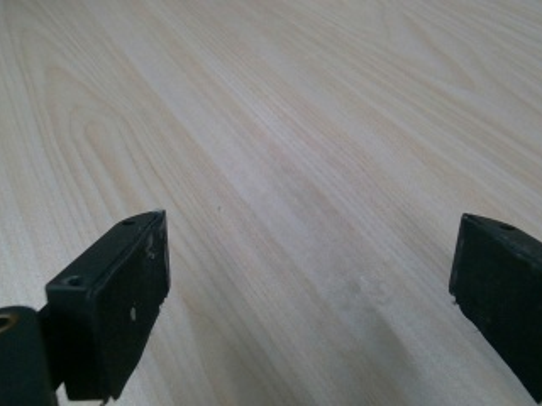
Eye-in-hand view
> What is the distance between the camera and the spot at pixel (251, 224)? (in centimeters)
14.6 cm.
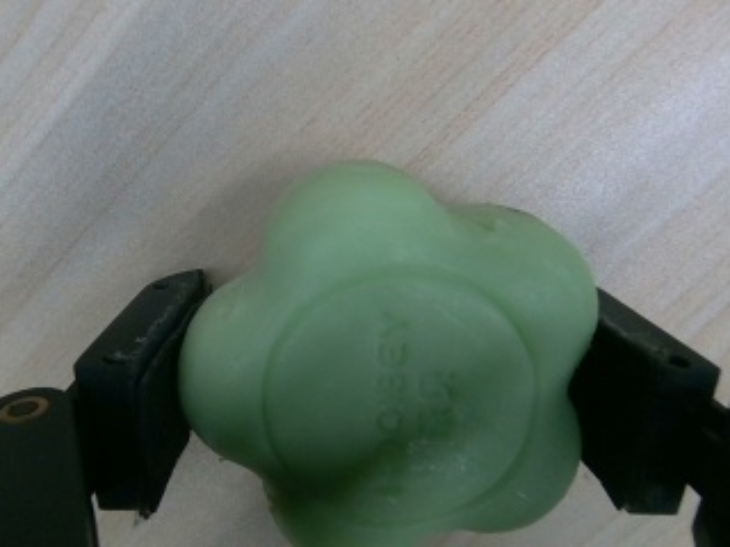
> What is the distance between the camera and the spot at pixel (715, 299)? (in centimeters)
10.9 cm.
